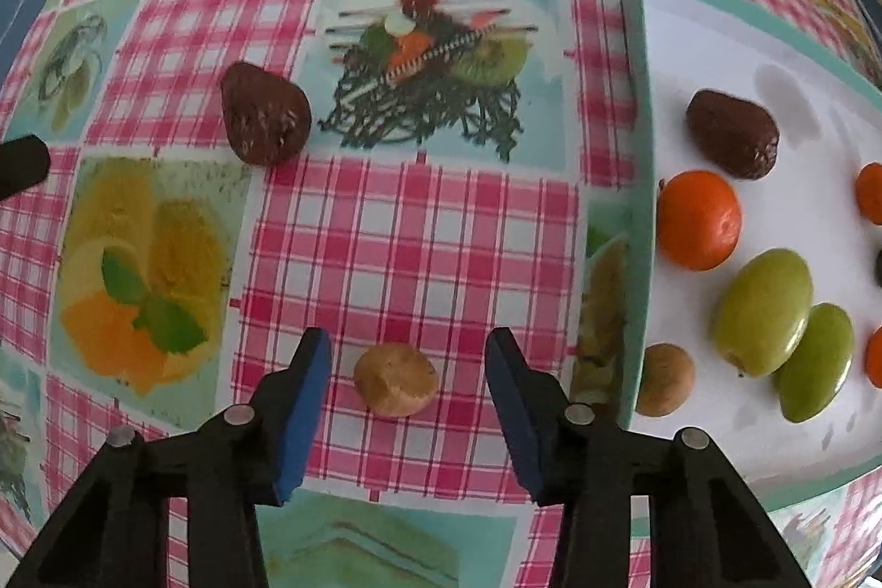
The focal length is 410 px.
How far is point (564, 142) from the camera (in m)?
0.149
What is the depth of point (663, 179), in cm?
13.8
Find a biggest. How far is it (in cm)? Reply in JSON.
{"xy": [698, 218], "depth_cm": 10.8}
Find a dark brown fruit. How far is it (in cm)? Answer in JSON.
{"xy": [265, 113], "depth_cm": 13.4}
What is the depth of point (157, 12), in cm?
18.2
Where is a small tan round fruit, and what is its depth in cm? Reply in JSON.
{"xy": [396, 380], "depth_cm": 11.7}
